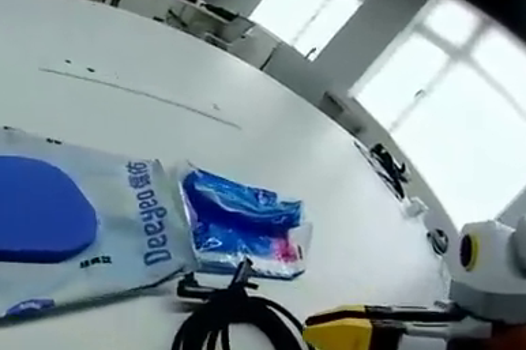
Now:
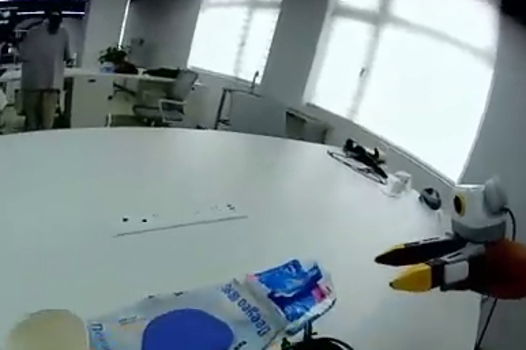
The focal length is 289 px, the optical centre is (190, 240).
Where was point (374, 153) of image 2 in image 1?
[400, 167]
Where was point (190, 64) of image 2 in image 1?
[252, 17]
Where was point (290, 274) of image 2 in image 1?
[254, 201]
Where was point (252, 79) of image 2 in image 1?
[307, 54]
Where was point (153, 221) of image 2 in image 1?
[106, 76]
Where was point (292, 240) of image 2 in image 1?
[279, 180]
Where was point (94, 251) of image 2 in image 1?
[1, 76]
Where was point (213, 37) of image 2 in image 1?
[286, 1]
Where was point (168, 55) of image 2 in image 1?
[234, 1]
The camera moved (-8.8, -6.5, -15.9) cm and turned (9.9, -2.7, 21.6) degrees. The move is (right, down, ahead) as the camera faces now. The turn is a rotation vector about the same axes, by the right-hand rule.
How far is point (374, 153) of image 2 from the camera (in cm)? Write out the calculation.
Match in image 1: (400, 167)
Lens distortion: too large to triangulate
Estimated depth ≈ 140.2 cm
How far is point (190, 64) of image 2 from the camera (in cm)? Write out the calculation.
Match in image 1: (252, 17)
Lens distortion: too large to triangulate
Estimated depth ≈ 397.5 cm
